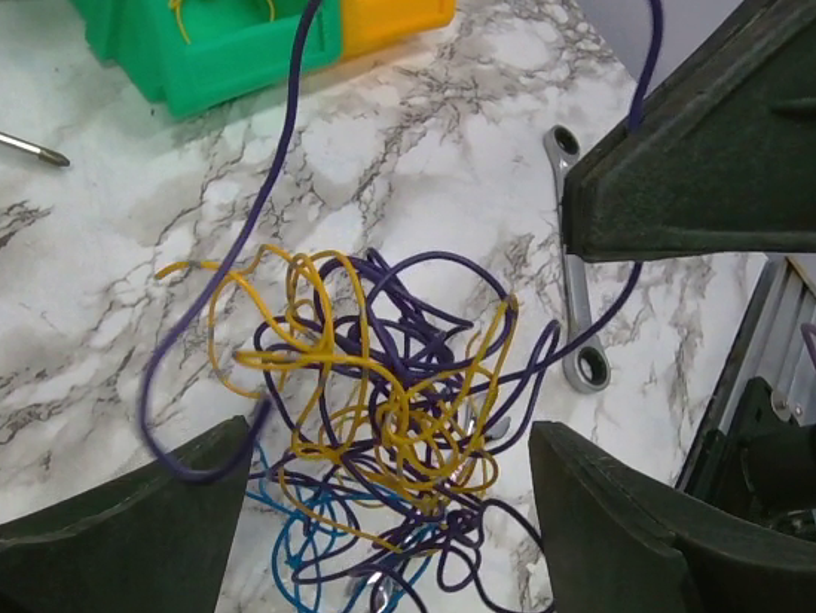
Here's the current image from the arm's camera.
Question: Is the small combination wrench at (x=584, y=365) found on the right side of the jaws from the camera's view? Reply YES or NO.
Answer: YES

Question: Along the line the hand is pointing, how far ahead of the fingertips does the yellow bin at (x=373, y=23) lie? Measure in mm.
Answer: 308 millimetres

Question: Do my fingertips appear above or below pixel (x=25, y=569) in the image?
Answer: above

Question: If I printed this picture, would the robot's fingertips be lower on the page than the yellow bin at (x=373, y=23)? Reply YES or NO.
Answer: YES

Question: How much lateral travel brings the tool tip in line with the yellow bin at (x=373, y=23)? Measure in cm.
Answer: 2.1 centimetres left

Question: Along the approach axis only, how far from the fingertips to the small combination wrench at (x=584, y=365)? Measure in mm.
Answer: 186 millimetres

